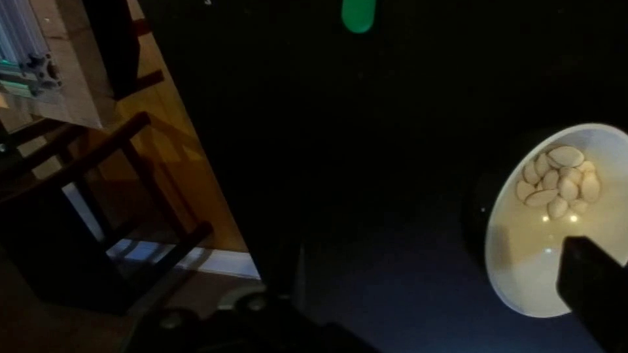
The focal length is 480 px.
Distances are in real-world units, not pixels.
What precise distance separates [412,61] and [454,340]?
0.891 feet

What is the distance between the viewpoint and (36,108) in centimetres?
59.1

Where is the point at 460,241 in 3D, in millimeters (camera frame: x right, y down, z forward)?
(121, 54, 386)

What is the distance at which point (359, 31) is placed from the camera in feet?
1.102

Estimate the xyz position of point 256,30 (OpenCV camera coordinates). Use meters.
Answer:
(-0.044, -0.112, 0.378)

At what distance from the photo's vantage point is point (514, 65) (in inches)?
11.70

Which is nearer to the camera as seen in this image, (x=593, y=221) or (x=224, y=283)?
(x=593, y=221)

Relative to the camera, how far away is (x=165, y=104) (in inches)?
67.28

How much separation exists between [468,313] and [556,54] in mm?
240

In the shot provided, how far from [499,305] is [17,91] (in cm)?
54.3

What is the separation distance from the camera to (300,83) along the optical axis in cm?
38.4

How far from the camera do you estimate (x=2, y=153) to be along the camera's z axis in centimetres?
57.1

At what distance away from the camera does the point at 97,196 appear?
6.866 feet

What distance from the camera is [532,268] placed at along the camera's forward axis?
12.07 inches

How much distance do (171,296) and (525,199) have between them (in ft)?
5.600

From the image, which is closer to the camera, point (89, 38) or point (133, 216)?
point (89, 38)

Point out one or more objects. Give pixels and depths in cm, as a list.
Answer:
- white bowl (515, 254): 30.8 cm

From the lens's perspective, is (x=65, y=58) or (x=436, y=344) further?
(x=65, y=58)
